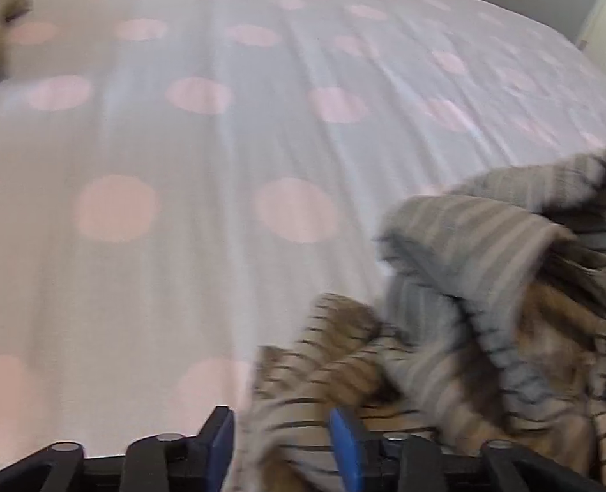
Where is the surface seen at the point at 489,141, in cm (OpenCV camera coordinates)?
(23.2, -13.5, 55.6)

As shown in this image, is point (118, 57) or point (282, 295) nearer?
point (282, 295)

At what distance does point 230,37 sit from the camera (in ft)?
1.936

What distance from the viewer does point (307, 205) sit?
15.97 inches

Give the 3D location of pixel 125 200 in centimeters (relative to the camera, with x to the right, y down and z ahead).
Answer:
(-14.2, -3.9, 36.6)

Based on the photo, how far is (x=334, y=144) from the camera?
0.473m

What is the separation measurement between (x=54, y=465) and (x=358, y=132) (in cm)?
46.3

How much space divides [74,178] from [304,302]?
0.724ft

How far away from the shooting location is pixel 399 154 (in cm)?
48.8

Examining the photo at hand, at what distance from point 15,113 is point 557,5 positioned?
7.783ft

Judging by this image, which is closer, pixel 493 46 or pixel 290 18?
pixel 290 18

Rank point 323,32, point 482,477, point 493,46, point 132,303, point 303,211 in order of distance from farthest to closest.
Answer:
point 493,46 > point 323,32 > point 303,211 > point 132,303 > point 482,477

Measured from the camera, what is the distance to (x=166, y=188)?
0.383 metres

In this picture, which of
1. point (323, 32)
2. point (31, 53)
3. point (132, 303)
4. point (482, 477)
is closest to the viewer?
point (482, 477)

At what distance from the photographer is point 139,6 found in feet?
2.021

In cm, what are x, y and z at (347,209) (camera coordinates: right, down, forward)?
(3.8, -3.2, 41.4)

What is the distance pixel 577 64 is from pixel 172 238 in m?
1.084

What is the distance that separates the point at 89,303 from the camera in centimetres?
30.0

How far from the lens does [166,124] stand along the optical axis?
438 mm

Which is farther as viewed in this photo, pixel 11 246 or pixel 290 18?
pixel 290 18

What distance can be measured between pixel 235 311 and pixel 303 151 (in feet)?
0.640

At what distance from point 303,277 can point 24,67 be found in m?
0.419

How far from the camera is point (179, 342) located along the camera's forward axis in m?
0.297
